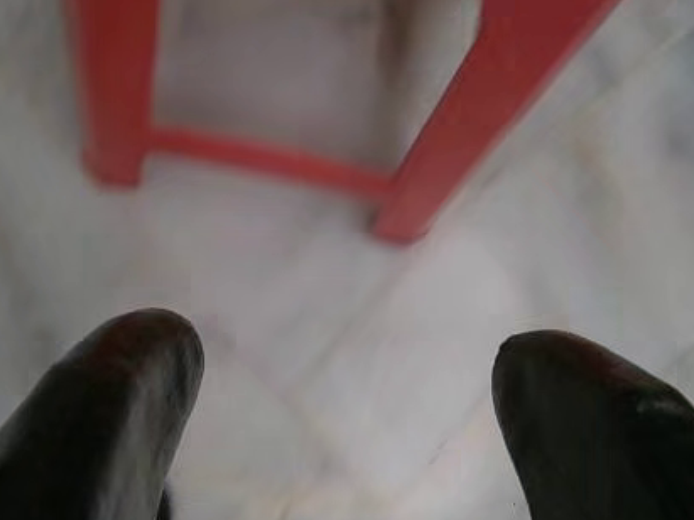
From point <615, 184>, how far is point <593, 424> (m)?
0.761 m
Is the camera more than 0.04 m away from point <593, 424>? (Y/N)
Y
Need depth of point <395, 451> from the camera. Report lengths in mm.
662 mm
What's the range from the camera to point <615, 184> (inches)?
30.8 in
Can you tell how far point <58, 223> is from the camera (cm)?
62.5 cm
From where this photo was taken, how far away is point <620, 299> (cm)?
75.7 cm
